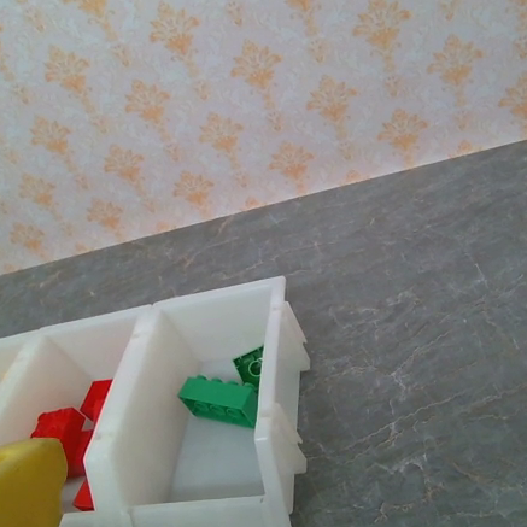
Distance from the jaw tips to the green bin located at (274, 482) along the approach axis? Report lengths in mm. 129 millimeters
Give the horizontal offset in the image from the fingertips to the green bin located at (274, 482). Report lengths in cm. left by 1.7 centimeters
